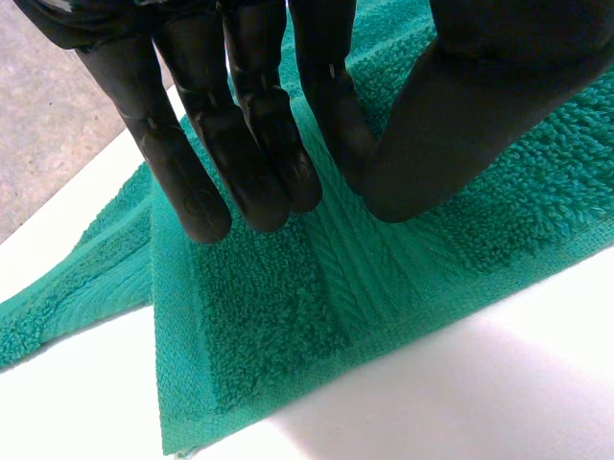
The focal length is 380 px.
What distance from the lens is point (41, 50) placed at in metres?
0.51

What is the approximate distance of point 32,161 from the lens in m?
0.52

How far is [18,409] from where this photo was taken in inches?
6.73

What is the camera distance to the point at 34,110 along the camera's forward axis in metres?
0.51

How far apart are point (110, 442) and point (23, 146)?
1.719 feet

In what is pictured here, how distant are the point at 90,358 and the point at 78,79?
519mm

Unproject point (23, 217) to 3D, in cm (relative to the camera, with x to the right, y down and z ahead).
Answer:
(-39.3, -2.2, 51.5)

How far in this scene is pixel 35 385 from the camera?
175mm

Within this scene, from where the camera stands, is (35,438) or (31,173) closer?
(35,438)

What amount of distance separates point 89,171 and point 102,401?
45.2 centimetres

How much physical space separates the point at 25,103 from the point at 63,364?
0.48 metres

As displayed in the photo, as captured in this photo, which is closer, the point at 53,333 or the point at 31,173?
the point at 53,333

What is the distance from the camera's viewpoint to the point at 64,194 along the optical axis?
50.0 cm

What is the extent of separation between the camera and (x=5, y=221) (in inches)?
19.86

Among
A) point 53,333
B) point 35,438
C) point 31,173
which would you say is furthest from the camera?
point 31,173

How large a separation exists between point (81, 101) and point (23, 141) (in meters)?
0.10

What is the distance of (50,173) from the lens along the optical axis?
53.2 centimetres

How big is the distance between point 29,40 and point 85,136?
5.24 inches

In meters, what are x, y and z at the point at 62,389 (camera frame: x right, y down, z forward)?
(-0.109, 0.070, 0.166)

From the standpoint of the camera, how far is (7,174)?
50.0 centimetres

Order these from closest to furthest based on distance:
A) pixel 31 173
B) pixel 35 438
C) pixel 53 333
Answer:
pixel 35 438
pixel 53 333
pixel 31 173

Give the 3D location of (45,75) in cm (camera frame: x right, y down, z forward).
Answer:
(-36.1, -21.8, 51.3)
